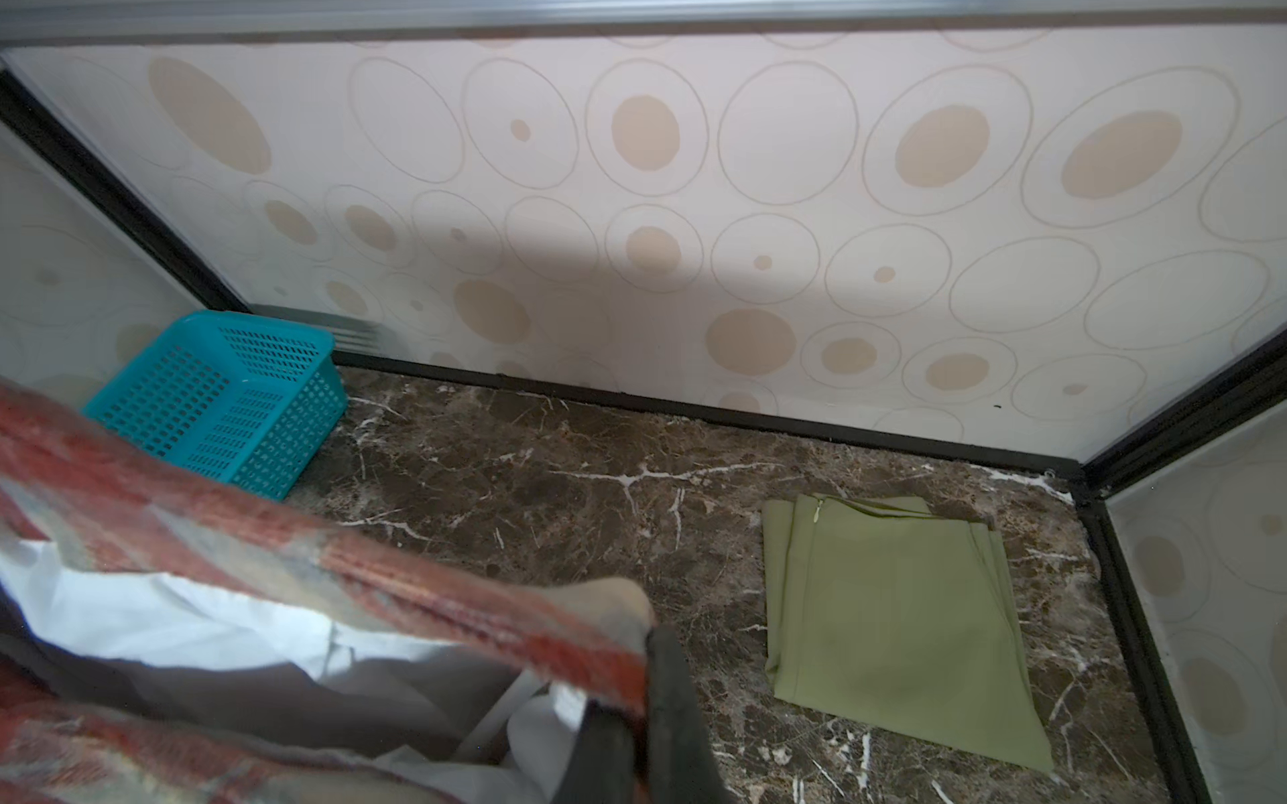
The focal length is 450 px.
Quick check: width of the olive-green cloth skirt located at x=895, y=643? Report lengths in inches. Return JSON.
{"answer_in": 8.8}
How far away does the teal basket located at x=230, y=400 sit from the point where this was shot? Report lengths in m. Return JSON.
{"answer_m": 0.664}
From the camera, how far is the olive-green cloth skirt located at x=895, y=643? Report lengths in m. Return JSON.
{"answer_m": 0.413}
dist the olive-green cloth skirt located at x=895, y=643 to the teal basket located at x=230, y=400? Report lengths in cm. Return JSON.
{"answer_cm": 90.2}
